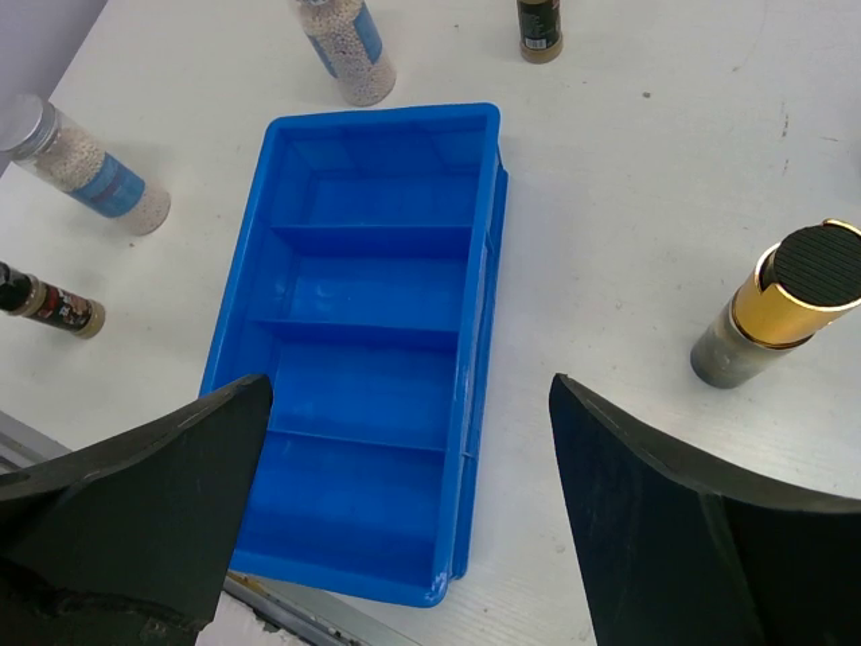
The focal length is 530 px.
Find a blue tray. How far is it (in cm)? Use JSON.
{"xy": [359, 292], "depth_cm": 46.6}
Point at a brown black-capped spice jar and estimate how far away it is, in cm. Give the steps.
Pixel: (540, 46)
Edge pixels: (520, 32), (559, 30)
Size in the image = √((559 − 520)² + (32 − 30)²) = 39 px
Actual size ≈ 3.5 cm
Depth = focal length × actual size / size in the image = 530 × 3.5 / 39 = 47.6 cm
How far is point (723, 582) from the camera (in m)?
0.063
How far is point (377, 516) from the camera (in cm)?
40.4
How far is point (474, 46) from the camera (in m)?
0.522
